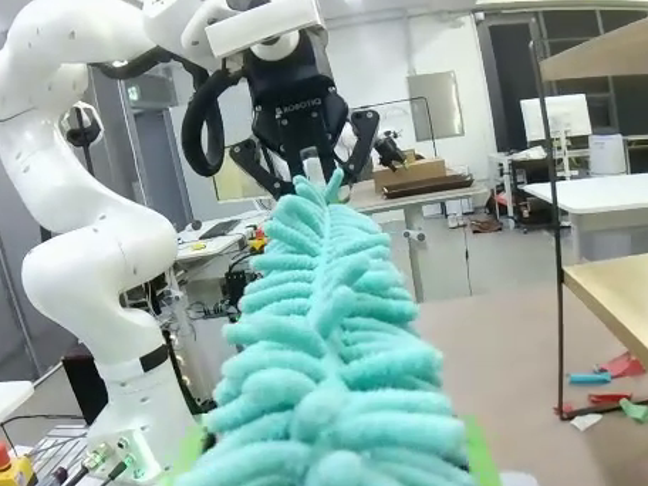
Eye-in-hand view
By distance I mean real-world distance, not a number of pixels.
[request] distance the spot at pixel column 630, row 263 and the spot at pixel column 506, row 385
[reply] 8.5 inches.
[request] Next, the distance between the spot at pixel column 454, row 188 and the spot at pixel column 587, row 273.
[reply] 67.3 inches.
[request] Which sits in front relative to the camera, the spot at pixel column 489, row 108 or the spot at pixel column 93, row 368?
[reply] The spot at pixel column 93, row 368.
[request] Is the spot at pixel column 587, row 273 in front of the spot at pixel column 506, row 385, as seen from the camera? (Y/N)
[reply] Y.
[request] State how much farther from the camera the spot at pixel column 454, row 188 is than the spot at pixel column 76, row 272.
[reply] 57.1 inches.
[request] Find the distance between the spot at pixel column 489, row 108 and the spot at pixel column 76, row 272.
[reply] 229.2 inches.
[request] I want to know how far the spot at pixel column 630, row 263 is from the camera.
[reply] 15.9 inches.
